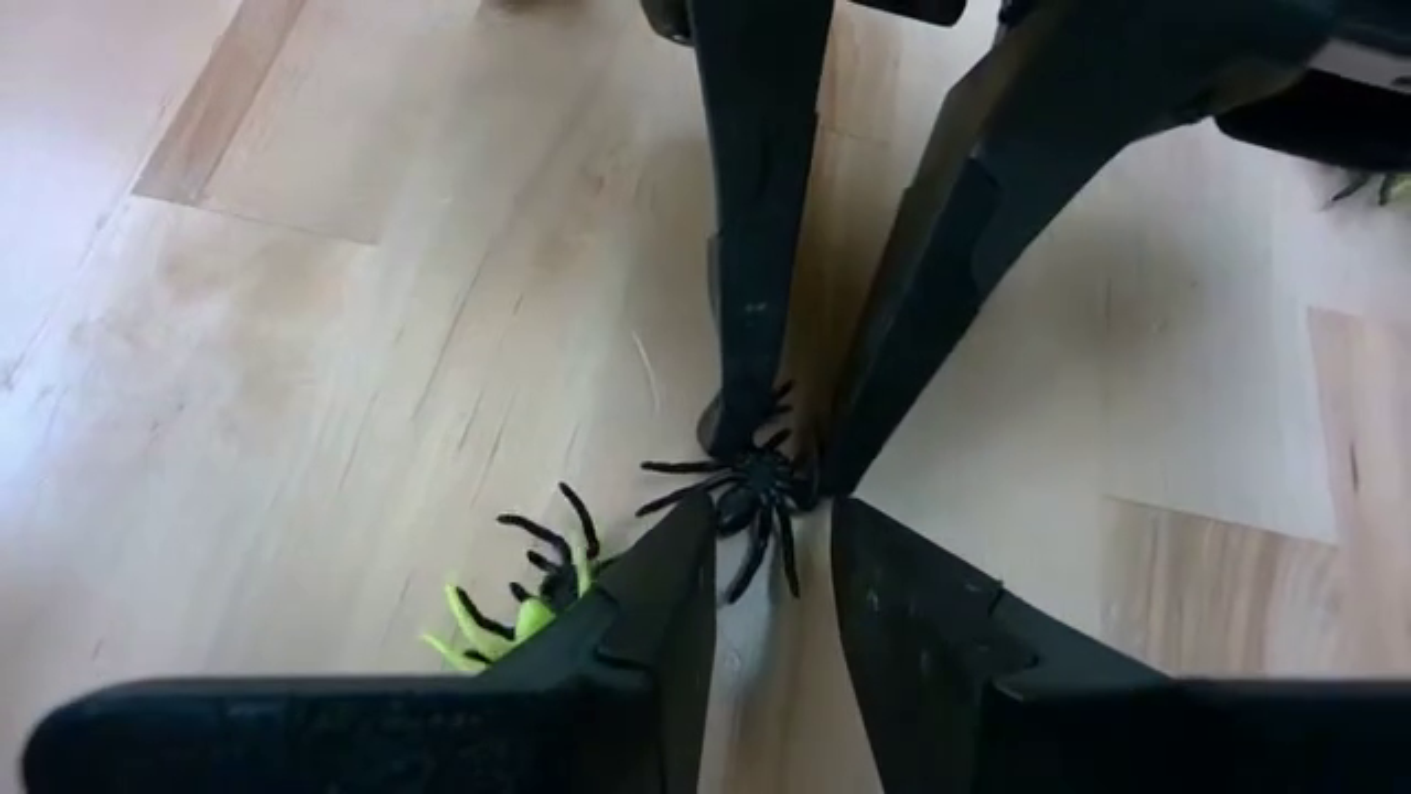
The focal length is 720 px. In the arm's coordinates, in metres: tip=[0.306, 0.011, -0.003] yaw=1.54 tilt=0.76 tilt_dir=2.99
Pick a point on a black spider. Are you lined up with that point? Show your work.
Black spider: at (748, 492)
Going straight down, the gripper lands at: (773, 533)
Gap right in the image ≈ -0.003 m
Gap up in the image ≈ 0.007 m
Image right, in the arm's axes = (cos(yaw), sin(yaw)) = (cos(1.54), sin(1.54)) = (0.031, 1.000)
Image up, in the arm's axes = (-sin(yaw), cos(yaw)) = (-1.000, 0.031)
Move = gap right · image right + gap up · image up = -0.003 · (0.031, 1.000) + 0.007 · (-1.000, 0.031) = (-0.007, -0.003) m
Goal = tip + move = (0.306, 0.011) + (-0.007, -0.003) = (0.299, 0.008) m
Distance to move = √((-0.007)² + (-0.003)²) = 0.008 m
Lined up (within 0.02 m)? 0.008 < 0.02, so yes
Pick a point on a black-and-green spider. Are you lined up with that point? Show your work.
Black-and-green spider: at (519, 592)
Going straight down, the gripper lands at: (773, 533)
Gap right in the image ≈ -0.038 m
Gap up in the image ≈ -0.009 m
Image right, in the arm's axes = (cos(yaw), sin(yaw)) = (cos(1.54), sin(1.54)) = (0.031, 1.000)
Image up, in the arm's axes = (-sin(yaw), cos(yaw)) = (-1.000, 0.031)
Move = gap right · image right + gap up · image up = -0.038 · (0.031, 1.000) + (-0.009) · (-1.000, 0.031) = (0.008, -0.038) m
Goal = tip + move = (0.306, 0.011) + (0.008, -0.038) = (0.314, -0.027) m
Distance to move = √(0.008² + (-0.038)²) = 0.039 m
Lined up (within 0.02 m)? 0.039 ≥ 0.02, so no
